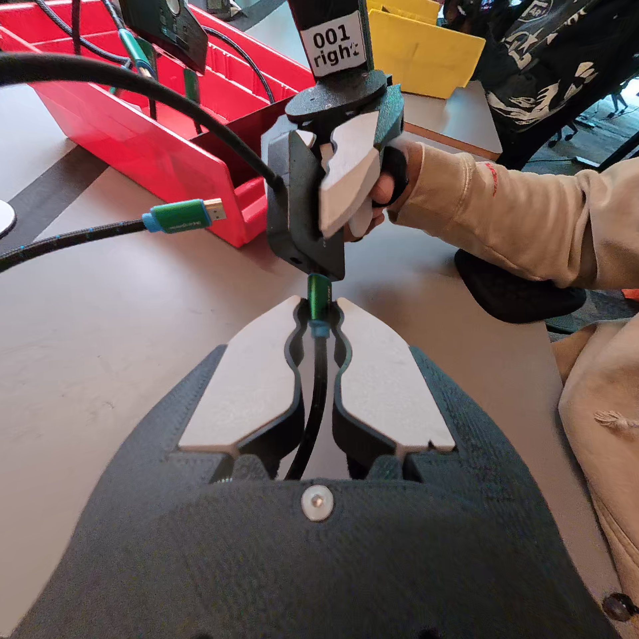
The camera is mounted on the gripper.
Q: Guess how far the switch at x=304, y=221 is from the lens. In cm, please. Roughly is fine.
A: Around 12 centimetres.
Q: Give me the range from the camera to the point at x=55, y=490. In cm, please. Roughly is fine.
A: Close to 17 centimetres.
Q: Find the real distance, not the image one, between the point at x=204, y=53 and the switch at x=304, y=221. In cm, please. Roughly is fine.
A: The distance is about 31 centimetres.
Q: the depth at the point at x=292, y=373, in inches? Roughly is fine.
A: 3 inches or so.
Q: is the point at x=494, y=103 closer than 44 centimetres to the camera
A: no
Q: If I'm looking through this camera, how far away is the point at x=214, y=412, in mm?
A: Estimated at 71 millimetres.
